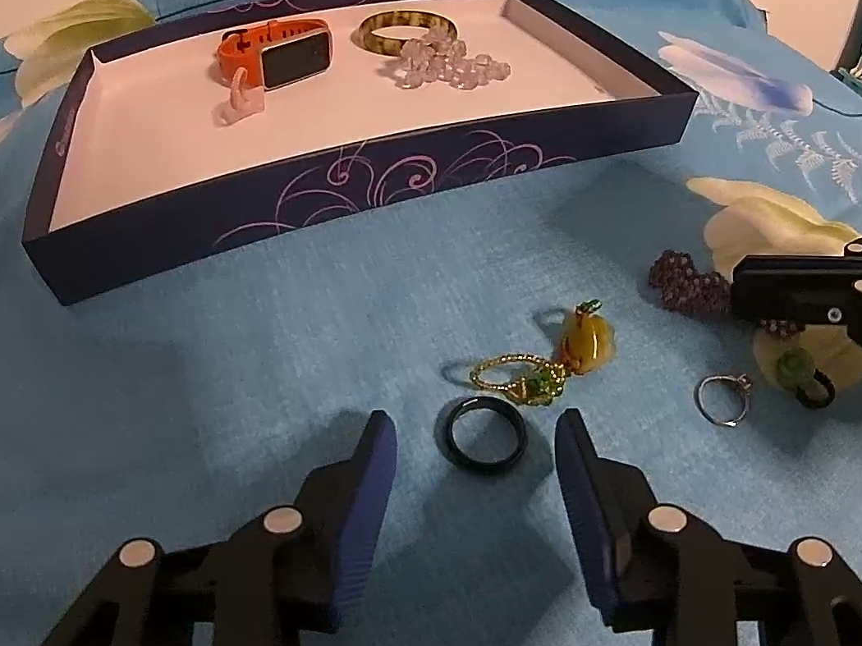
If they were matching objects, which would take up fewer pixels in this wrist-camera shot, the orange watch or the yellow pendant?
Answer: the orange watch
If the camera were level and pointing due south, would the yellow pendant be toward the east or west?
Answer: west
Suppose the image is mirrored across its vertical midline. Is the orange watch then left or right of centre?
Answer: right
If someone said the orange watch is nearer the camera than the yellow pendant, would they be wrong or right?
Answer: wrong
Suppose the orange watch moved straight down the image without any sideways drift. Would it end up in the left half of the frame?
Answer: yes
